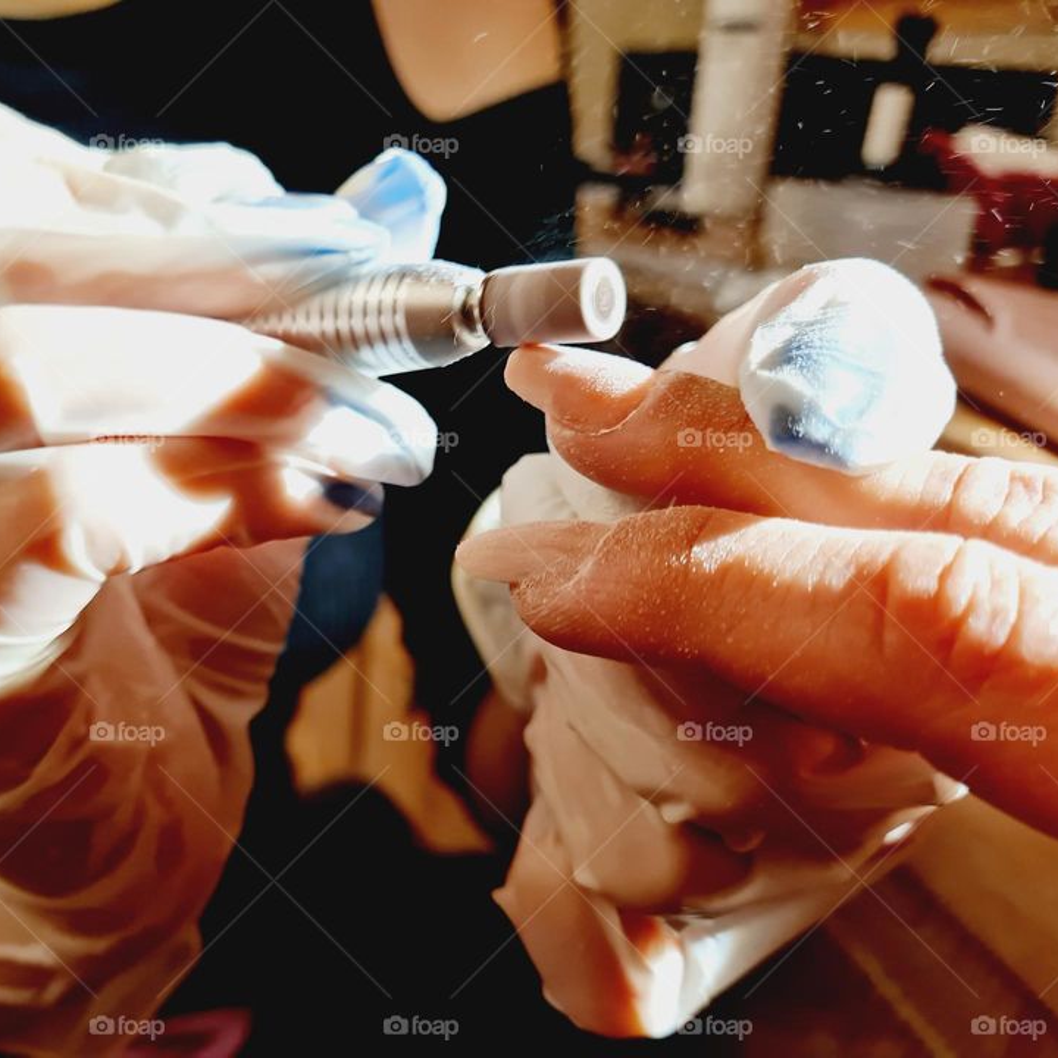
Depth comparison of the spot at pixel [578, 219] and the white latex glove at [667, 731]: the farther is the spot at pixel [578, 219].
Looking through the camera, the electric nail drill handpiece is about 11.3 cm away.
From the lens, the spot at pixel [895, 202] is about 15.1 cm away.
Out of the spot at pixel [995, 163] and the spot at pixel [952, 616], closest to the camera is the spot at pixel [952, 616].
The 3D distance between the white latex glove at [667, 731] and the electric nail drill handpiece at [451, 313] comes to 6.3 cm.
